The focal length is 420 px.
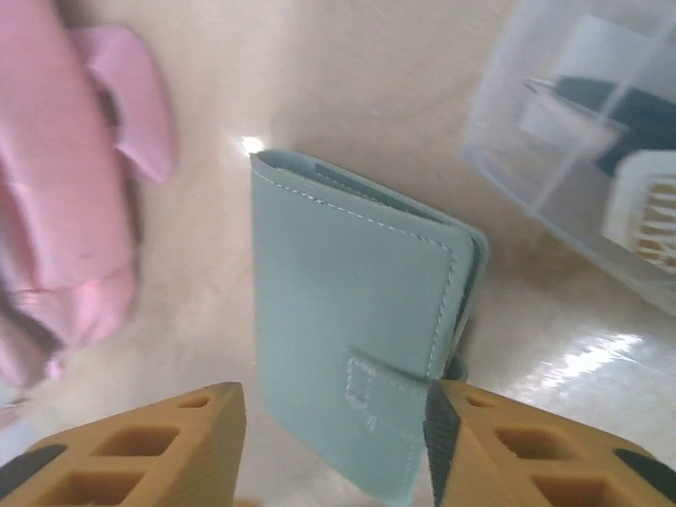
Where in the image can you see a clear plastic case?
(590, 158)

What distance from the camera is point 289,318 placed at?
5.09 inches

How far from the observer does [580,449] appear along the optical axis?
6.3 centimetres

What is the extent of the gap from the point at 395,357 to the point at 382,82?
7.1 cm

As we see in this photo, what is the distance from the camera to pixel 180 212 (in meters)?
0.185

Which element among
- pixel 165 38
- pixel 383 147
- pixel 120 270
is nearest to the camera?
pixel 383 147

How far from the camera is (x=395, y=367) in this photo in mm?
109

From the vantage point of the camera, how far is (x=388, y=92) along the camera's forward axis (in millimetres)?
108

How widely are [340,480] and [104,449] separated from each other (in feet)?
0.496

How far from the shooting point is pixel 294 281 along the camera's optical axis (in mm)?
121

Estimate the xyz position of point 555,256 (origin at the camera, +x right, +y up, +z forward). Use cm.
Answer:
(5.3, -0.1, 9.9)

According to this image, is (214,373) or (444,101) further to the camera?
(214,373)

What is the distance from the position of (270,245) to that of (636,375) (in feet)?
0.324

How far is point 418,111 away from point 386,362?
0.215 ft

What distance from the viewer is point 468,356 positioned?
0.409 feet

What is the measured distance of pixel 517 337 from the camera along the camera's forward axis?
11.3 cm

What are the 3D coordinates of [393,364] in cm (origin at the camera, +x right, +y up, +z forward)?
(1.5, -3.0, 10.9)

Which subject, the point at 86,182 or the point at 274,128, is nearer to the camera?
the point at 274,128
